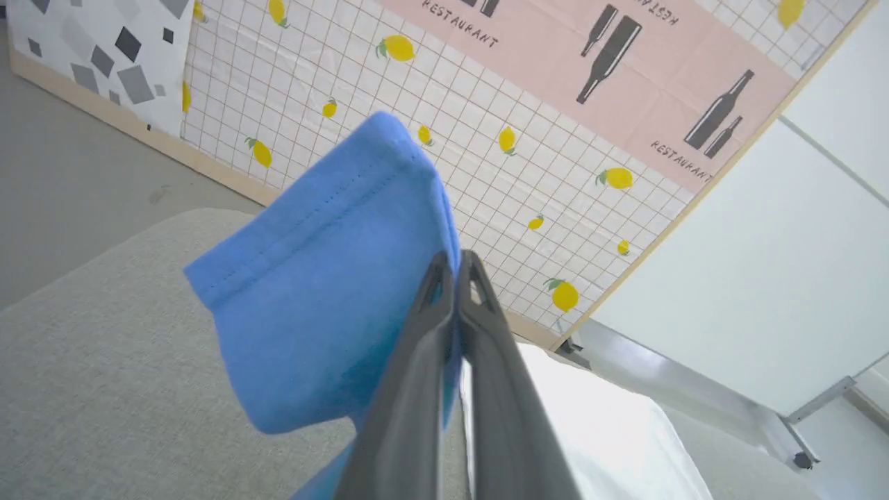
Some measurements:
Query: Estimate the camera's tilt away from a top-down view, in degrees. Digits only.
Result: 65
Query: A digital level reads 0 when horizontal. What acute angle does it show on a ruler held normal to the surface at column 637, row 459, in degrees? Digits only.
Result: 88
